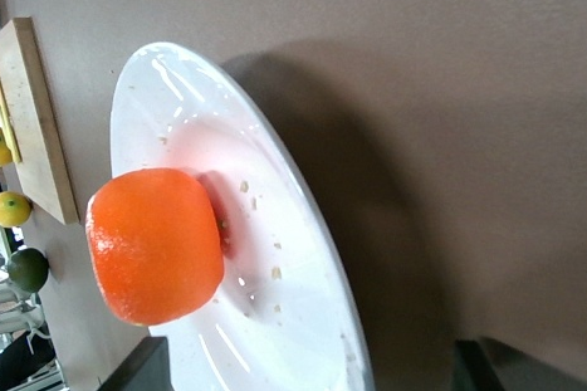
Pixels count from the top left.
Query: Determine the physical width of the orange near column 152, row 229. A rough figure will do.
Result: 6 centimetres
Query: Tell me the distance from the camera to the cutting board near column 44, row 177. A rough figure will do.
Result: 59 centimetres
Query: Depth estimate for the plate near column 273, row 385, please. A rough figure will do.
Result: 23 centimetres
